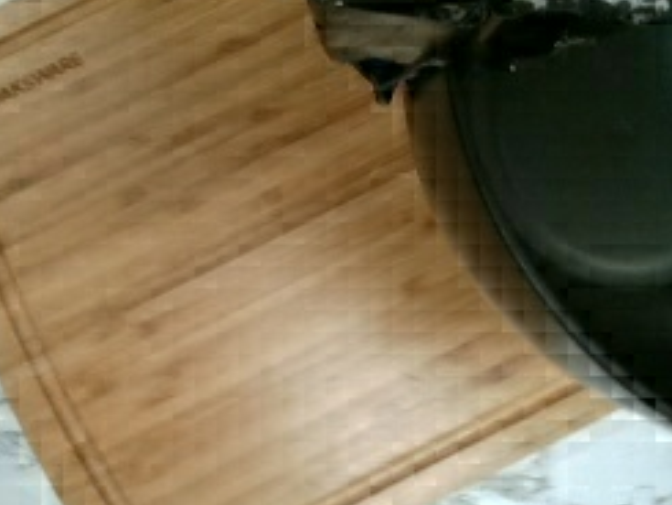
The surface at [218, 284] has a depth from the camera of 38.4 cm.
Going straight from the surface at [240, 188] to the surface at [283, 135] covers 3.2 cm.
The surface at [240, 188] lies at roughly 38.8 cm from the camera.
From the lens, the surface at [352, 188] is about 39.1 cm away.
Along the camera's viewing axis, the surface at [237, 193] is 38.8 cm out.
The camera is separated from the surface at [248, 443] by 37.8 cm.
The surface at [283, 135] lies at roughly 39.1 cm from the camera.
